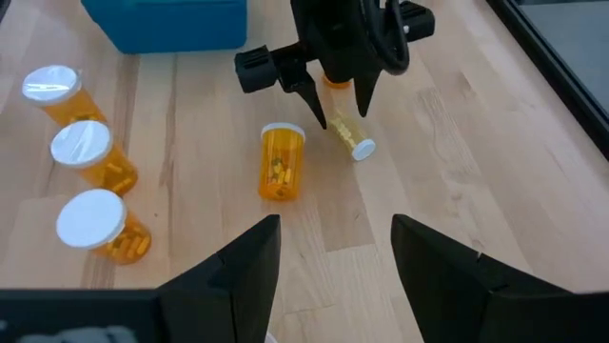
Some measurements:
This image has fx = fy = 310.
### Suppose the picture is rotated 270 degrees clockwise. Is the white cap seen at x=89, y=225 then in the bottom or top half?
Bottom.

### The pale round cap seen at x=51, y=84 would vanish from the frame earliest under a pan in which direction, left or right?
Right.

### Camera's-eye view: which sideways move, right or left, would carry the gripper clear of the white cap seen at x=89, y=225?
Right.

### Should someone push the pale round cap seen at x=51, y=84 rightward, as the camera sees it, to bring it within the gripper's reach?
Yes.

